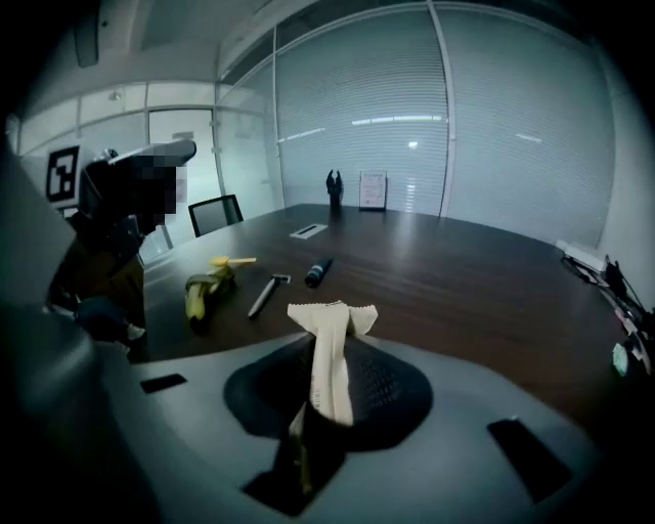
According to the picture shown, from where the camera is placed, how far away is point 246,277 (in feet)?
1.112

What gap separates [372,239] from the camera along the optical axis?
499 millimetres

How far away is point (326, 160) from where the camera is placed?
103.2 centimetres

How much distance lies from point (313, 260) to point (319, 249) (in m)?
0.070

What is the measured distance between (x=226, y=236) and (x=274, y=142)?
1096mm

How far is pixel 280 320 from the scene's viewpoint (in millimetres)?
230

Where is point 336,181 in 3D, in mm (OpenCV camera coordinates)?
(47, -495, 964)

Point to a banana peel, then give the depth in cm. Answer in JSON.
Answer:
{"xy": [204, 293], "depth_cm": 25.4}

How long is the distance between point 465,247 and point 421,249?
0.610 feet

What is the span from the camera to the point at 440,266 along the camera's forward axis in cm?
33.6

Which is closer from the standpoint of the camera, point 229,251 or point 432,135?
point 229,251

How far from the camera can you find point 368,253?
41.6 centimetres

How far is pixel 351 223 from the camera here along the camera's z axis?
0.674 meters

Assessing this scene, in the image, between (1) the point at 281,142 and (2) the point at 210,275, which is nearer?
(2) the point at 210,275

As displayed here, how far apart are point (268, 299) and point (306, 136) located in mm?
1257

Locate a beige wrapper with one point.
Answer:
(334,319)

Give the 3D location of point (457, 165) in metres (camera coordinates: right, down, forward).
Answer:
(0.719, -0.509, 0.638)

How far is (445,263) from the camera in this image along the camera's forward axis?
1.135 ft

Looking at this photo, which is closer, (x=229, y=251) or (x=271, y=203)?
(x=229, y=251)
